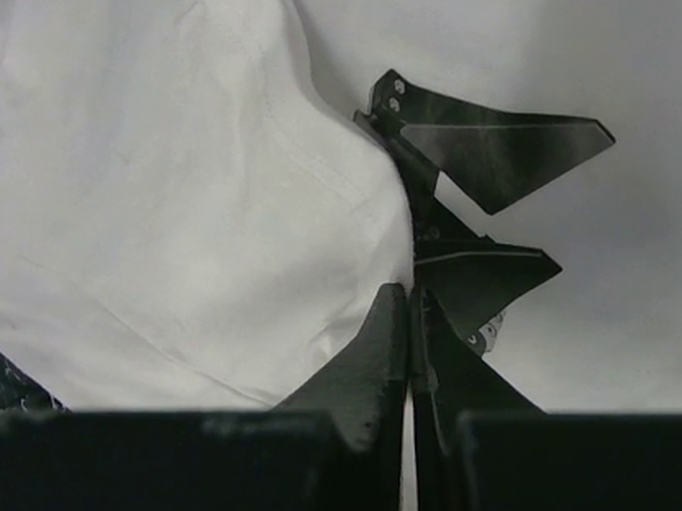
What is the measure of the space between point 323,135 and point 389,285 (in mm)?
43

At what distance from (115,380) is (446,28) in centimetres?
21.2

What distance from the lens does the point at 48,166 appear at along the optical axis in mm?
255

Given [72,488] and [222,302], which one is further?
[222,302]

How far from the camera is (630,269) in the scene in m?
0.133

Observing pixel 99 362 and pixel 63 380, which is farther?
pixel 63 380

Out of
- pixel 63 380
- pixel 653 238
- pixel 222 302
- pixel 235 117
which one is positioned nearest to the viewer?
pixel 653 238

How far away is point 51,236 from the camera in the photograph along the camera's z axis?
0.269 m

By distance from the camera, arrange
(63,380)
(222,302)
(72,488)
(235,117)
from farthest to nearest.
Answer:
1. (63,380)
2. (222,302)
3. (235,117)
4. (72,488)

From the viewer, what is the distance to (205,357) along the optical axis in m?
0.236

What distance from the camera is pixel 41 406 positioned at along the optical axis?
1.196 ft

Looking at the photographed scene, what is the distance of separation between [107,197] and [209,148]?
0.064 m

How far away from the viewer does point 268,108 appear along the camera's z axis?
0.173 m

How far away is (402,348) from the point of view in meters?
0.107

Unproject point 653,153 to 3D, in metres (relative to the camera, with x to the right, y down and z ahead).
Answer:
(0.062, -0.020, 0.121)

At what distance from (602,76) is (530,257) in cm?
4.5

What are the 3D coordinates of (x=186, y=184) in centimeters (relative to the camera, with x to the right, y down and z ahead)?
(-4.9, -2.3, 21.0)

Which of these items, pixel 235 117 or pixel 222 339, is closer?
pixel 235 117

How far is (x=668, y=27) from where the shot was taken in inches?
4.35

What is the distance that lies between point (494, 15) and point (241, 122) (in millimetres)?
80

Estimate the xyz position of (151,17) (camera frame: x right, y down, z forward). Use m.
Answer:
(-0.055, -0.070, 0.192)

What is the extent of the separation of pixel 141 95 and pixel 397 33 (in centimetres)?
9.8

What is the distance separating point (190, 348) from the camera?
23.9 cm
